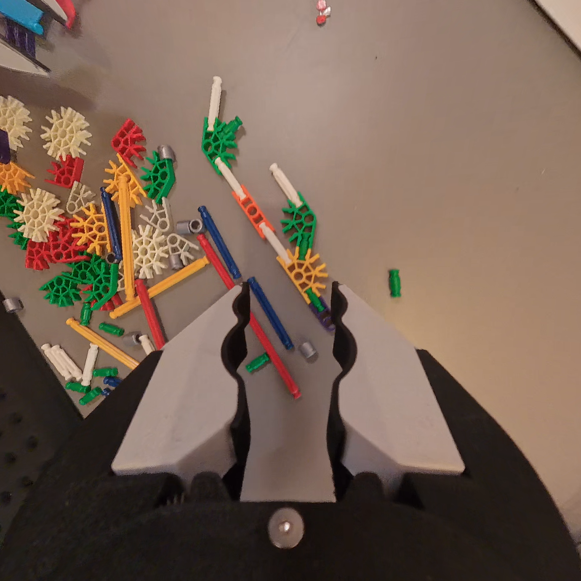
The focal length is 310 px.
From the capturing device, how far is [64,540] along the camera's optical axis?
4.7cm

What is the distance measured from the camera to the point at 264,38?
218mm

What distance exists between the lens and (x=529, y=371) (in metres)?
0.18

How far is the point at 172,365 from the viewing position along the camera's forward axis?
0.277ft

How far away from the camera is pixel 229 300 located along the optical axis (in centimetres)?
11.7

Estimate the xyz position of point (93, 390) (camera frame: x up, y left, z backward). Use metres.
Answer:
(-0.077, 0.150, -0.227)

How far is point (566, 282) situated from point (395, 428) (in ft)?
0.61

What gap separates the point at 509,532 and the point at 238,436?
5.5cm

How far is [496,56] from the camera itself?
0.637ft

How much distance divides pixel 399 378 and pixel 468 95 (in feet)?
0.65

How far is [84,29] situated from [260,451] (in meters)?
0.33

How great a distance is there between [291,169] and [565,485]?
26.2 centimetres

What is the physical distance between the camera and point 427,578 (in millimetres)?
41

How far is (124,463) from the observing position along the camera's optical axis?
2.34 inches

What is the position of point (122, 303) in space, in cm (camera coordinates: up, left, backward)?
(-1.0, 12.6, -23.0)

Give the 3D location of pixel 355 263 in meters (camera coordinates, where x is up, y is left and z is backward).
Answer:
(0.017, -0.043, -0.204)

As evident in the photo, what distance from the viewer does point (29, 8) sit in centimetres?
23.8
